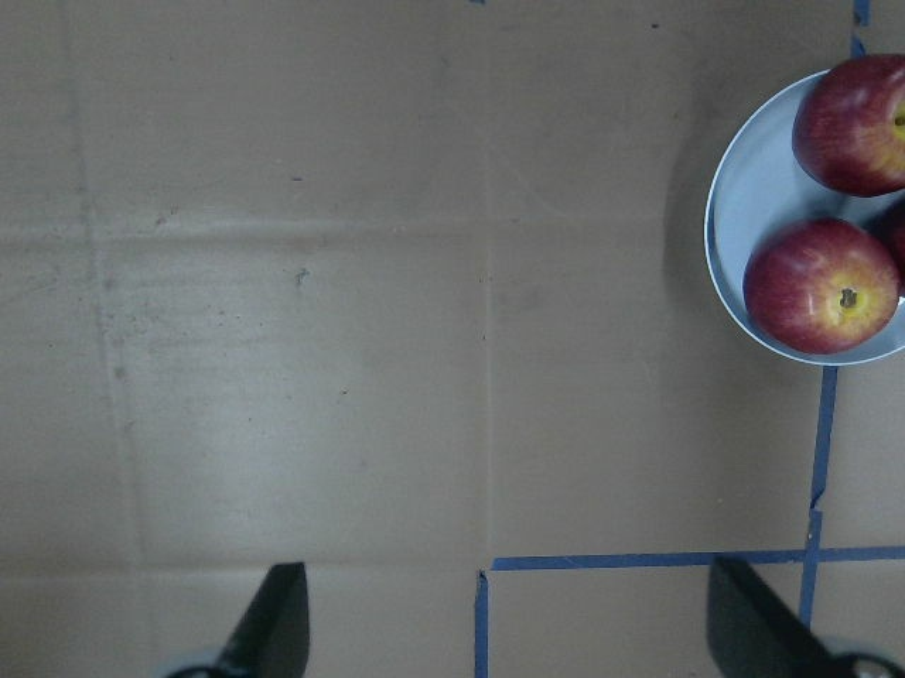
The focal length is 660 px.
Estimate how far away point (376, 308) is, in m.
0.433
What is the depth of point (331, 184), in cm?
41.7
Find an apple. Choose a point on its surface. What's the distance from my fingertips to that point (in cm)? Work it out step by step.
Where the fingertips would meet: pixel (504, 577), depth ≈ 16.0 cm
Apple: pixel (822, 283), depth ≈ 36.4 cm
Forward = object depth - fingertip depth = 36.4 - 16.0 = 20.4 cm
Right of the fingertips ≈ 19.2 cm
Down from the fingertips ≈ -9.0 cm
Straight-line distance = √(forward² + right² + down²) = √(20.4² + 19.2² + (-9.0)²) = 29.4 cm
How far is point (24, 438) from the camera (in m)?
0.445
